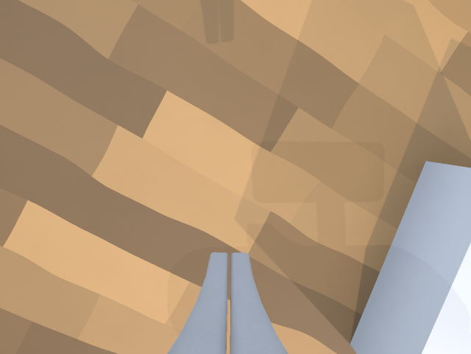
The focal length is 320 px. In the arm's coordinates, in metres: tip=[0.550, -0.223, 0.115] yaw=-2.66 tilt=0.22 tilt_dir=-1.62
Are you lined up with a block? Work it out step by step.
Block: pixel (425, 273)
Going straight down, the gripper lands at: (216, 213)
Offset right in the image ≈ 0.108 m
Offset up in the image ≈ -0.025 m
Image right, in the arm's axes = (cos(yaw), sin(yaw)) = (cos(-2.66), sin(-2.66)) = (-0.886, -0.463)
Image up, in the arm's axes = (-sin(yaw), cos(yaw)) = (0.463, -0.886)
Move = offset right × image right + offset up × image up = 0.108 × (-0.886, -0.463) + (-0.025) × (0.463, -0.886) = (-0.107, -0.028) m
Goal = tip + move = (0.550, -0.223) + (-0.107, -0.028) = (0.443, -0.251) m
Length of the move = √((-0.107)² + (-0.028)²) = 0.111 m
Lined up (within 0.02 m)? 0.111 ≥ 0.02, so no
